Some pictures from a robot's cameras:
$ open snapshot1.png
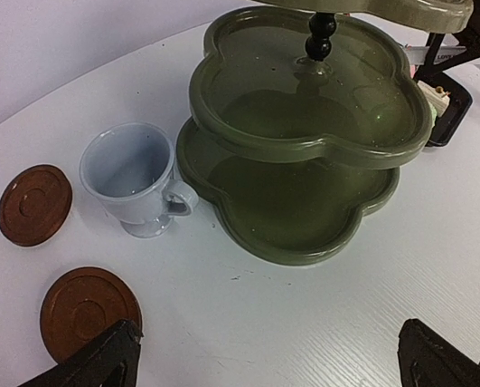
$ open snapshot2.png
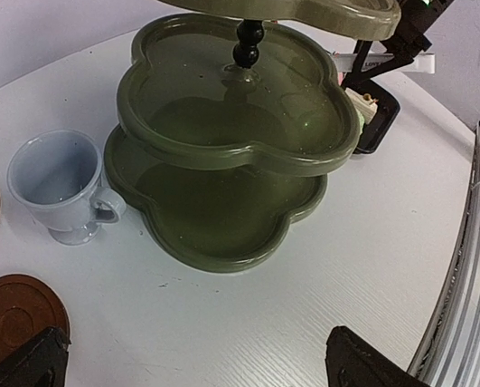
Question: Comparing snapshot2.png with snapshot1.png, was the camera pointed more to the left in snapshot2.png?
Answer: no

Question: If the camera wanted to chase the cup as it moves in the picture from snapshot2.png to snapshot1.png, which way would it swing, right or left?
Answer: right

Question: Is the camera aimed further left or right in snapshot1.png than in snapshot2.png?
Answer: left

